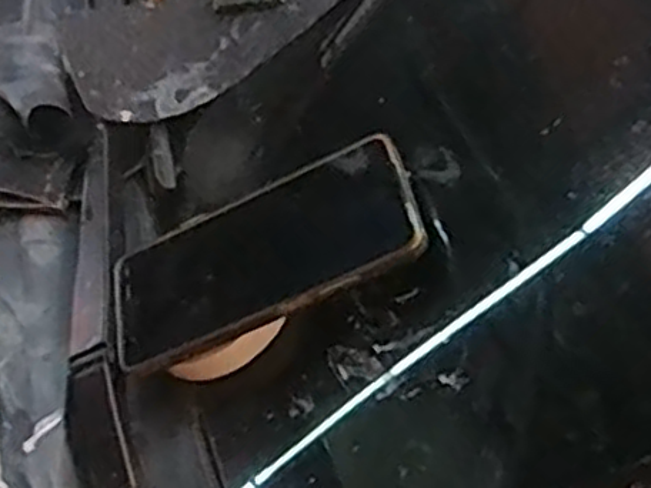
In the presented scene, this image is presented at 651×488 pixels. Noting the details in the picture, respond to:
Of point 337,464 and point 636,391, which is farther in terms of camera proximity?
point 337,464

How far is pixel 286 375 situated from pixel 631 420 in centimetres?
16.5

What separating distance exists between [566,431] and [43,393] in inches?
10.37

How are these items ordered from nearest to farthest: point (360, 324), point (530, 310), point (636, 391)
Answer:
point (636, 391) → point (530, 310) → point (360, 324)

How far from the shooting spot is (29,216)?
0.558 metres

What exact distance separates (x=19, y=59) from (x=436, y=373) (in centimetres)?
41.0

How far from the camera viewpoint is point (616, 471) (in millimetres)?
337

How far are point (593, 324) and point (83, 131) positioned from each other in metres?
0.365

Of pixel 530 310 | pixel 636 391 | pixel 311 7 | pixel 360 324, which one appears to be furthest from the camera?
pixel 311 7

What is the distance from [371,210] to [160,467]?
0.165m

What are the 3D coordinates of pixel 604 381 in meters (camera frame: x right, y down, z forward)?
(0.110, 0.055, 0.357)

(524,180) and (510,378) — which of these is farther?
(524,180)

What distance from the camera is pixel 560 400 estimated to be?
361 mm

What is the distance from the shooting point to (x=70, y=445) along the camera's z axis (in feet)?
1.444

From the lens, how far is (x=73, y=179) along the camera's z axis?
573mm

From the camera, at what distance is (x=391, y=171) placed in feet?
1.437

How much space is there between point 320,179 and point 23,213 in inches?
8.61

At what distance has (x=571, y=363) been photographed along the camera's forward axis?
0.366 m

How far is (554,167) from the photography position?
42.6 centimetres

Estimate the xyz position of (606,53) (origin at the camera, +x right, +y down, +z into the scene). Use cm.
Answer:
(13.8, -9.4, 44.3)

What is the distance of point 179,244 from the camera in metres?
0.476

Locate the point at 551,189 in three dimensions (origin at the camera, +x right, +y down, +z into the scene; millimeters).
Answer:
(105, -26, 419)

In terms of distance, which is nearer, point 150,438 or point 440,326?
point 440,326
